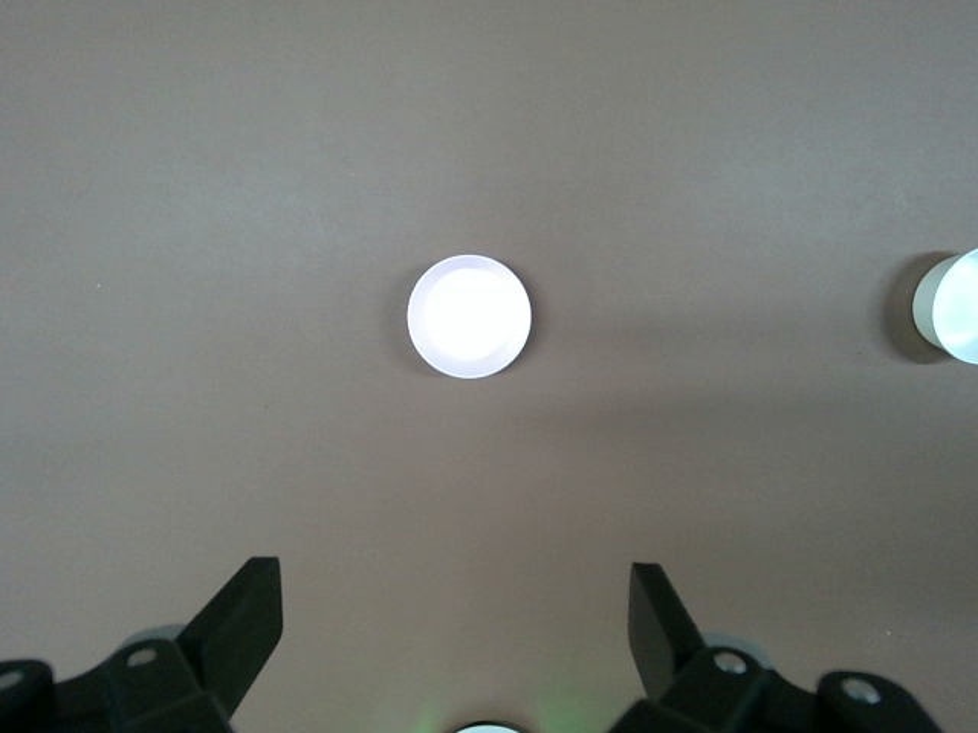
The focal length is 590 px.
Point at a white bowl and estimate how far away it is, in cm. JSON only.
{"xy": [949, 306], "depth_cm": 56.3}
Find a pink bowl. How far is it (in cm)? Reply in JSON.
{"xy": [469, 318], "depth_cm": 60.4}
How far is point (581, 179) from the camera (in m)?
0.59
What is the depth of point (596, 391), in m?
0.63
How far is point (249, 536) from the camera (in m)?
0.65
